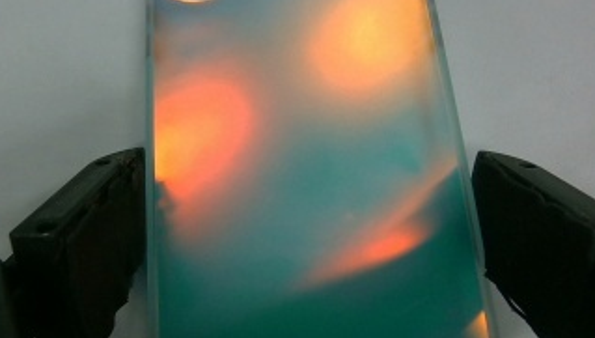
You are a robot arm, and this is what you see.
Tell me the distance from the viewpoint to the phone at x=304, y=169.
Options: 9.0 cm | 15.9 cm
9.0 cm
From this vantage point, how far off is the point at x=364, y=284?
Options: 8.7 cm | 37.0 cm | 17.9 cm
8.7 cm
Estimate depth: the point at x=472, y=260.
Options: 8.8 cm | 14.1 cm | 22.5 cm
8.8 cm
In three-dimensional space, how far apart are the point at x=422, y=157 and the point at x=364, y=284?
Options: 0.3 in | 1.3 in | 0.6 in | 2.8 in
1.3 in
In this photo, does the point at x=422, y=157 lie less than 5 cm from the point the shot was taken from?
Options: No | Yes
No
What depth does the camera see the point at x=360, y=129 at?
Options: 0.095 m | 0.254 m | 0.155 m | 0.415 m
0.095 m
